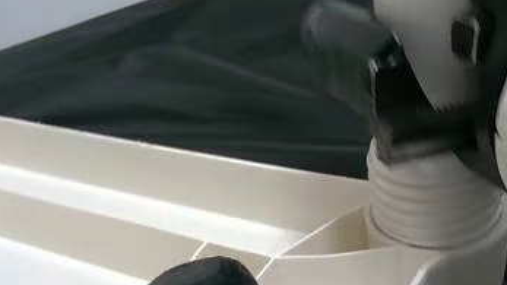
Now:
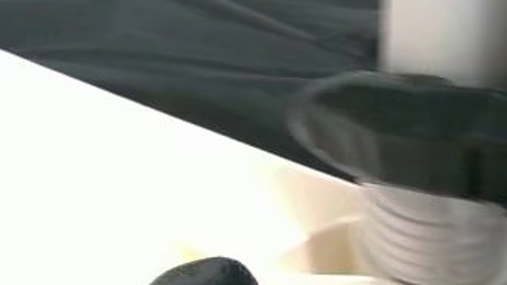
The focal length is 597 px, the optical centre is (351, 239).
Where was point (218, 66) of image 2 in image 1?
[225, 128]
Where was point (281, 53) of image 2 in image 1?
[285, 111]
